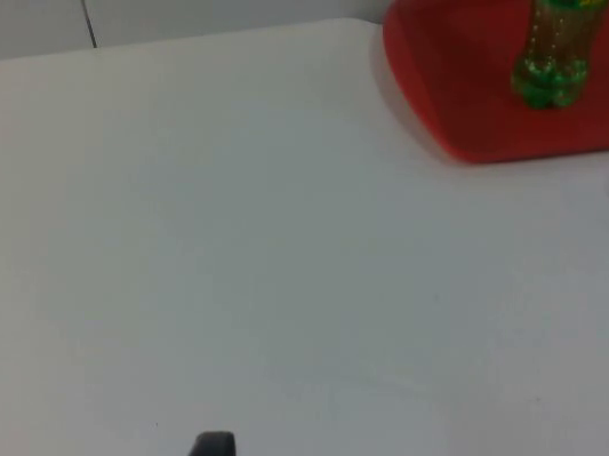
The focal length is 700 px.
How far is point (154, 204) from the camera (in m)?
0.58
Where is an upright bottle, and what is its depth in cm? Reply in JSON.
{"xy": [554, 52], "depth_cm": 57.6}
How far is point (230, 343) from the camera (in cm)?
48.4
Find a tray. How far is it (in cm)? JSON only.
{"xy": [478, 103], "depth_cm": 63.1}
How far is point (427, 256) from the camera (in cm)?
52.4
